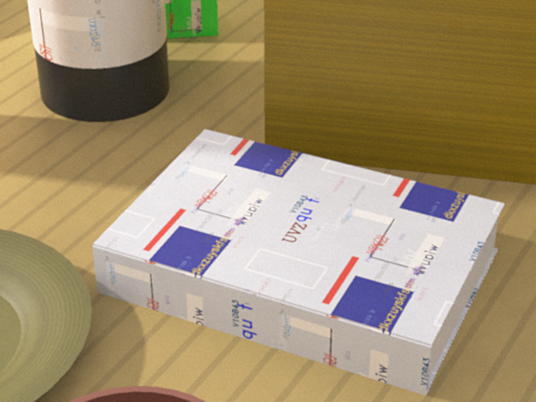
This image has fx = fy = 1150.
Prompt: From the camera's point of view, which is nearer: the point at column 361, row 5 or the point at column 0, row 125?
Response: the point at column 361, row 5

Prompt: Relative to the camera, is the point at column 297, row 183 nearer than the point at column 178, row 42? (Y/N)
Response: Y

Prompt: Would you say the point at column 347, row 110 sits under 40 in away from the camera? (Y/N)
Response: Y

